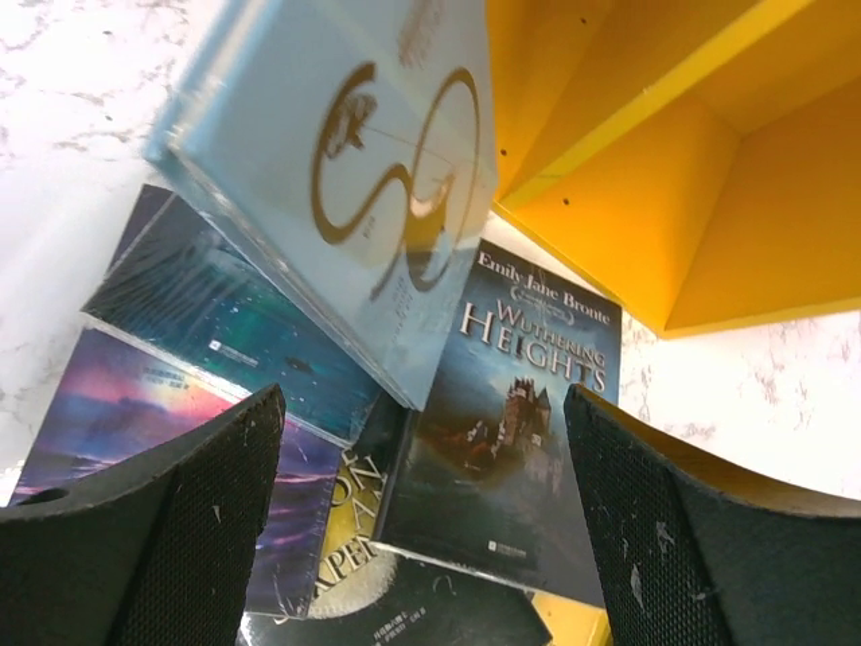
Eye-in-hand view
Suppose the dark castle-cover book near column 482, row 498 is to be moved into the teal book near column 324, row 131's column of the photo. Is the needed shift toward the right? no
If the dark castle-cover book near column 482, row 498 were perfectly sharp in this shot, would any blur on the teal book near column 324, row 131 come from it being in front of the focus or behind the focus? in front of the focus
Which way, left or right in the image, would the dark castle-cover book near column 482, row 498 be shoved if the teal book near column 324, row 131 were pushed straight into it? right
